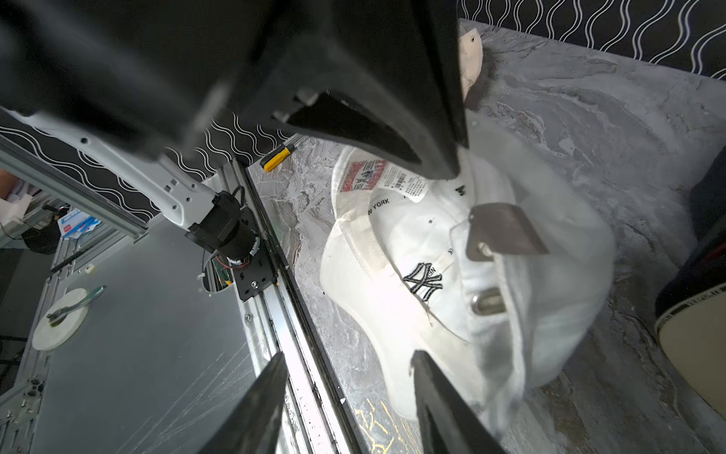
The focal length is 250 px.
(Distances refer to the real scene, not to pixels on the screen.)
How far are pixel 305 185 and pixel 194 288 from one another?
0.30 m

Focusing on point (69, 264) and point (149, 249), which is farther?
point (69, 264)

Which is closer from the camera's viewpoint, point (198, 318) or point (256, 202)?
point (198, 318)

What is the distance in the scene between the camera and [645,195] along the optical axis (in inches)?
13.67

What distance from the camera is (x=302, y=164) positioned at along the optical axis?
612mm

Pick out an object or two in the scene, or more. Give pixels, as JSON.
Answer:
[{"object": "flat silver metal buckle", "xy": [502, 233]}]

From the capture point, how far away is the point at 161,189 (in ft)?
1.11

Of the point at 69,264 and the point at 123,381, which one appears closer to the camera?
the point at 123,381

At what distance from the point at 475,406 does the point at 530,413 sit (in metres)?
0.23

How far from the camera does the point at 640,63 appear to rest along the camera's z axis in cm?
46.4

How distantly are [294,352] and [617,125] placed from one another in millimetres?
617

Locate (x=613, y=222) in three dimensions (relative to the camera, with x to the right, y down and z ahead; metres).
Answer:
(0.354, 0.000, 0.341)

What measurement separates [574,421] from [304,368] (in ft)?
1.03

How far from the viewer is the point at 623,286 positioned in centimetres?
30.3

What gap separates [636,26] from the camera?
467 mm

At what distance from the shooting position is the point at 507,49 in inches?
23.70

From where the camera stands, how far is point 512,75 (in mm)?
551

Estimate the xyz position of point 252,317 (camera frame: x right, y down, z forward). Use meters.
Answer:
(-0.171, 0.152, 0.434)
